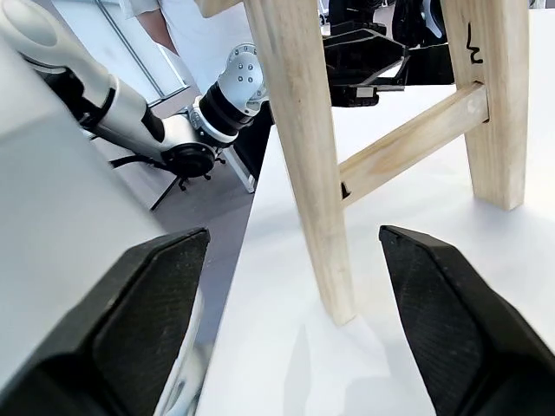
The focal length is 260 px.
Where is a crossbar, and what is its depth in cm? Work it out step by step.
Position in the image: (408, 143)
Endpoints: (402, 125), (422, 159)
Size in the image = √((422 − 402)² + (159 − 125)²) = 39 px
True size ≈ 3.0 cm
Distance from the camera = focal length × true size / size in the image = 260 × 3.0 / 39 = 20.0 cm
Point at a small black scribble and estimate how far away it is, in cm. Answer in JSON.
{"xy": [474, 52], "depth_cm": 18.8}
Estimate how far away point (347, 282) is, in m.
0.194
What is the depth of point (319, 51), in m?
0.120
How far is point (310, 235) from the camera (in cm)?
17.5
